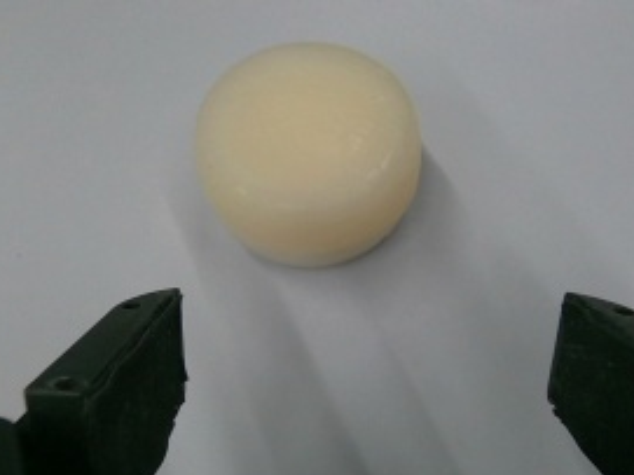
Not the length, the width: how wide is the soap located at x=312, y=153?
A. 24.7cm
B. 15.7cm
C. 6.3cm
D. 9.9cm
C
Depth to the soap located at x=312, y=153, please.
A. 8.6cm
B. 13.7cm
B
